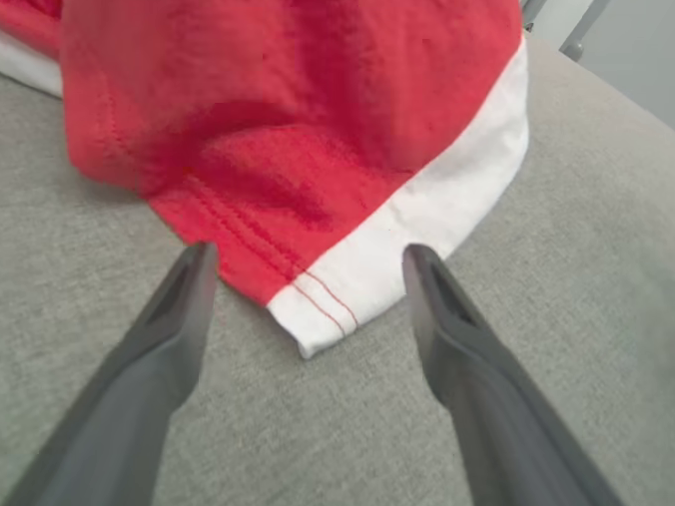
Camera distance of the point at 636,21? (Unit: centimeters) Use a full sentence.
In this image, the depth of the point at 636,21 is roughly 88.1 centimeters.

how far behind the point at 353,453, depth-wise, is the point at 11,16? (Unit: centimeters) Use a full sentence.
The point at 11,16 is more remote from the camera than the point at 353,453 by 2.0 centimeters.

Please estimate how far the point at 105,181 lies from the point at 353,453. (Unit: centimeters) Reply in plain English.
Straight-line distance, the point at 105,181 to the point at 353,453: 9.9 centimeters.

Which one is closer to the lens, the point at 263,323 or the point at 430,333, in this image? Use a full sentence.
In the depth comparison of the point at 263,323 and the point at 430,333, the closer one is the point at 430,333.

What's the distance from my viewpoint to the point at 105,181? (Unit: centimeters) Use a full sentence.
In this image, the depth of the point at 105,181 is roughly 13.4 centimeters.

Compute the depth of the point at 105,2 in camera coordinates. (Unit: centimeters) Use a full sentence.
In this image, the depth of the point at 105,2 is roughly 11.7 centimeters.

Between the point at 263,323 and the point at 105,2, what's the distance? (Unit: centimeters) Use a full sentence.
The point at 263,323 and the point at 105,2 are 9.3 centimeters apart.

